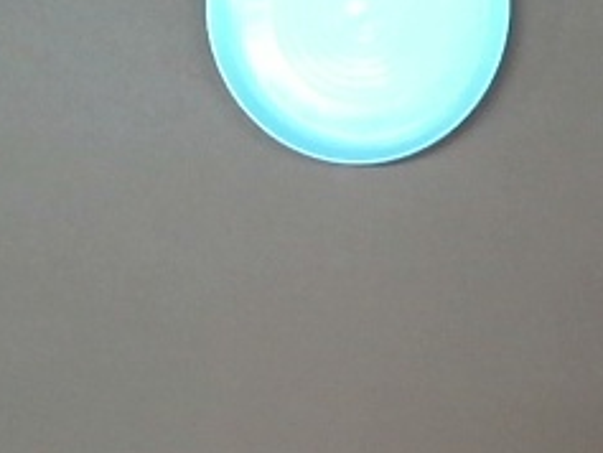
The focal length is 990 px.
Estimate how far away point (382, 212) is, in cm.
63.3
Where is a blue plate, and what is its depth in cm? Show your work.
Pixel: (360, 6)
Opposite edges: (204, 6), (512, 6)
Size in the image = 512 - 204 = 308 px
True size ≈ 18.7 cm
Distance = focal length · true size / size in the image = 990 · 18.7 / 308 = 60.1 cm
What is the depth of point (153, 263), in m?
0.648
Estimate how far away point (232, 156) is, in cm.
63.2
